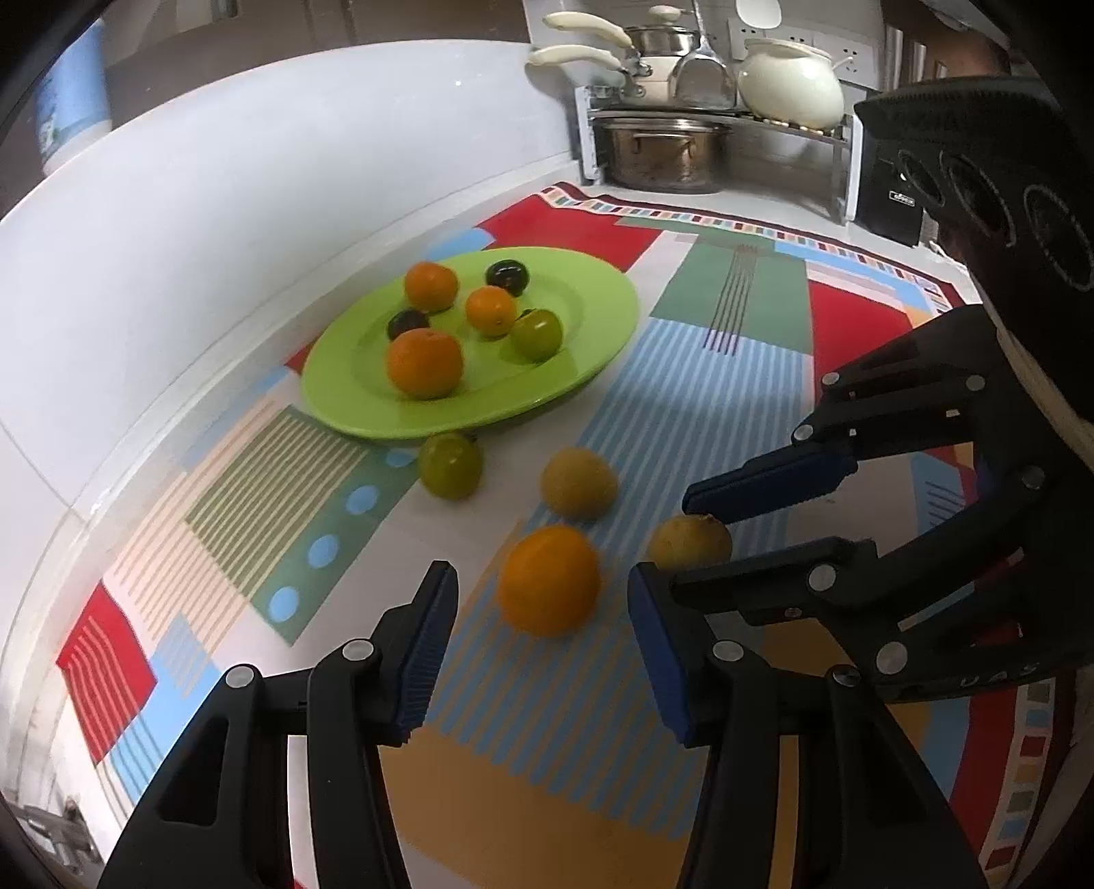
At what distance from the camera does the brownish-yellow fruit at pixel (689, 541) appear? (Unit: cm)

The brownish-yellow fruit at pixel (689, 541) sits about 12.2 centimeters away.

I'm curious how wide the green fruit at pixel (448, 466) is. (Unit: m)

Close to 0.028 meters.

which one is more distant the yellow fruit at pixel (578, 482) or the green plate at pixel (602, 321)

The green plate lies farther out.

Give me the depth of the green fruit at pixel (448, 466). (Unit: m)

The camera is 0.166 meters from the green fruit at pixel (448, 466).

